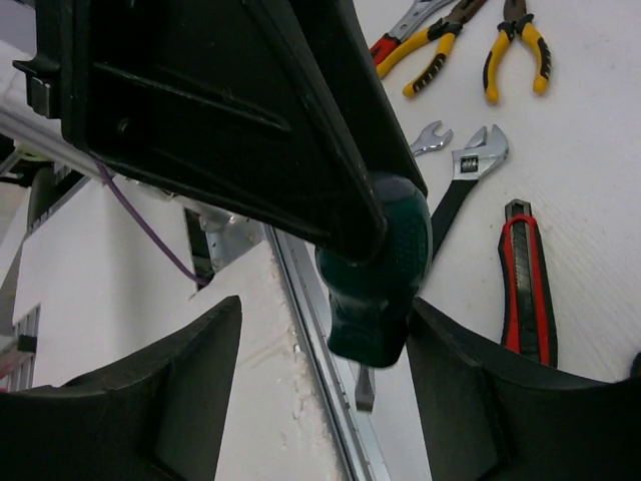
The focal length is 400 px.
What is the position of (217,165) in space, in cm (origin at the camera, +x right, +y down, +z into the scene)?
(-2.8, -2.0, 10.4)

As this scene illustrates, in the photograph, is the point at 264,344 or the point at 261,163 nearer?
the point at 261,163

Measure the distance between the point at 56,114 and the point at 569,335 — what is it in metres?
0.325

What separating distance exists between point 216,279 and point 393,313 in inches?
16.41

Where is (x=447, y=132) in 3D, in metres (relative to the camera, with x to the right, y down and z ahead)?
(0.123, -0.111, 0.396)

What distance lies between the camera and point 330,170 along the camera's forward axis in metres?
0.093

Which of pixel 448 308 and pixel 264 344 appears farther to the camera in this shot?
pixel 264 344

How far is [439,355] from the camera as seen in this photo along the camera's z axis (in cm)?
10.2

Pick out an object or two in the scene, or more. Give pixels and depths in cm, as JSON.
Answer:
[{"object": "silver wrench", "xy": [431, 138], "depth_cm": 40.4}, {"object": "black-handled adjustable wrench", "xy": [466, 180], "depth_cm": 36.4}]

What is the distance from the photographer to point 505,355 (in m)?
0.087

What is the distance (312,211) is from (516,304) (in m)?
0.253

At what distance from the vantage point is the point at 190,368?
0.093 meters

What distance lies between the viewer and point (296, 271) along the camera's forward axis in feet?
1.454

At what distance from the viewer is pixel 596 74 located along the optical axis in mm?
341

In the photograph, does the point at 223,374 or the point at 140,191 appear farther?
the point at 140,191

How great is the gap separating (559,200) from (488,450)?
30.5 cm

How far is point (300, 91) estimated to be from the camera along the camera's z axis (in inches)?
3.49

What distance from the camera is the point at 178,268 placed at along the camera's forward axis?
0.550 metres
